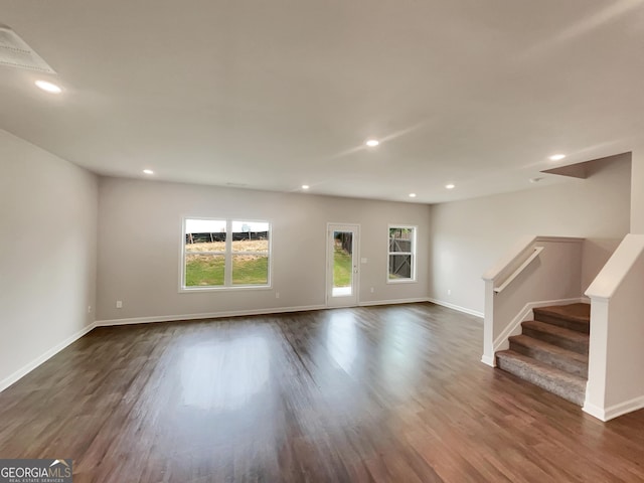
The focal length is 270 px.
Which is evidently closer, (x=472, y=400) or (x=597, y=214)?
(x=472, y=400)

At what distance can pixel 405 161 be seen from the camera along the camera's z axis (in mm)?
3596

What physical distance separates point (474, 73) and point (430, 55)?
0.37 metres

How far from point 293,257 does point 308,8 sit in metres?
5.12

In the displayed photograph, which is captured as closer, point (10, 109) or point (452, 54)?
point (452, 54)

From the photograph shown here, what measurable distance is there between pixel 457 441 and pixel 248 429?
1675mm

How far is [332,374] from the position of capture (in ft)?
10.4

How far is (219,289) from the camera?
18.3 ft

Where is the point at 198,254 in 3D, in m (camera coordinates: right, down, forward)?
(-2.50, 0.26, 5.50)

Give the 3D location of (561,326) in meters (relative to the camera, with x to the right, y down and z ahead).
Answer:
(3.18, 1.13, 3.59)

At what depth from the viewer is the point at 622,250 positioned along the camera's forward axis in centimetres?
279

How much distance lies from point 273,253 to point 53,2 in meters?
4.91

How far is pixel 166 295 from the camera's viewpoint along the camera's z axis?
17.0 feet

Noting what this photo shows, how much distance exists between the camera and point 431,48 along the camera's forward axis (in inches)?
58.4

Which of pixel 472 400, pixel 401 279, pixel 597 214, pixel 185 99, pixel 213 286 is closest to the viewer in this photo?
pixel 185 99

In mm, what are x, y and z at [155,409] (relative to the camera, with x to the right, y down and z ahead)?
(-1520, 1529, 2471)

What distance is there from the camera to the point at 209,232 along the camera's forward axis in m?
5.61

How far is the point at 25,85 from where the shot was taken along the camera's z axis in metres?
1.92

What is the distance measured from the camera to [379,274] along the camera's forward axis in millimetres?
6930

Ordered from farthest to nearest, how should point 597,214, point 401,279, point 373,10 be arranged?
point 401,279 > point 597,214 > point 373,10

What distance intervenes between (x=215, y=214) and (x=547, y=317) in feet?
19.1

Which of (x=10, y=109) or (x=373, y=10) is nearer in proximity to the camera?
(x=373, y=10)

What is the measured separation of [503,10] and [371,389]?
10.2 feet
